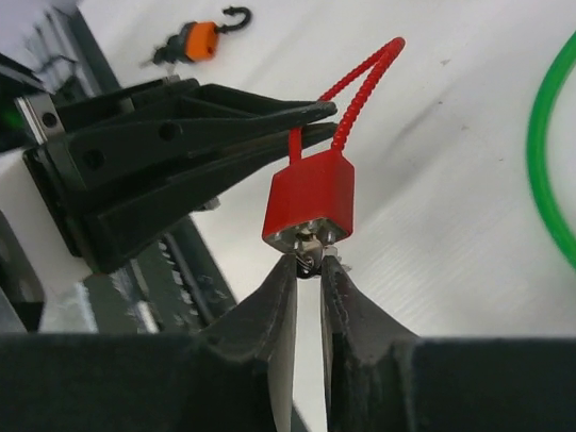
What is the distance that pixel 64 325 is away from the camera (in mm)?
488

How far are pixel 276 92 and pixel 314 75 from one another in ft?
0.142

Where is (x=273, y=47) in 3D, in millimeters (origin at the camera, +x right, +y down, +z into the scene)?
(-15, -174, 429)

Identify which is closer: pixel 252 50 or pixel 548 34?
pixel 548 34

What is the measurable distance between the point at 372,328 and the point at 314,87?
0.339 meters

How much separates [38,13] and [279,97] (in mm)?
574

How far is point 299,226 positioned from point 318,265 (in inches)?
0.61

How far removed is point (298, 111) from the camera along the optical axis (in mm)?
197

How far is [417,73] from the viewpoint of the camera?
1.102 feet

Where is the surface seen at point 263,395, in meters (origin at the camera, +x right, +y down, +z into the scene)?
(-0.004, 0.027, 0.062)

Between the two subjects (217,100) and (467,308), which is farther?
(467,308)

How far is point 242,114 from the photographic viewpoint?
0.681 feet

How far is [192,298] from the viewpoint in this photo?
1.339 feet

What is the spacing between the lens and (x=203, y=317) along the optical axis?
1.309ft

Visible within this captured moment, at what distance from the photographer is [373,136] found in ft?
1.126

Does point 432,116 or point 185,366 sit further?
point 432,116

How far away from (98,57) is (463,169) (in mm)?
544

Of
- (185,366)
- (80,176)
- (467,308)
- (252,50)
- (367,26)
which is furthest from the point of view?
(252,50)

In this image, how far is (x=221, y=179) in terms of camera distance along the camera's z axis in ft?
0.639

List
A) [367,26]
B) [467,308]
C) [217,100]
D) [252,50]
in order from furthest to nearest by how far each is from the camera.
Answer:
1. [252,50]
2. [367,26]
3. [467,308]
4. [217,100]

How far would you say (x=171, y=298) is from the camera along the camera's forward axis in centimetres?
41.5

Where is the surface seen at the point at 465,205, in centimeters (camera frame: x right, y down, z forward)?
(12.7, -0.7, 29.1)

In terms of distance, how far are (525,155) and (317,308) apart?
18.9cm
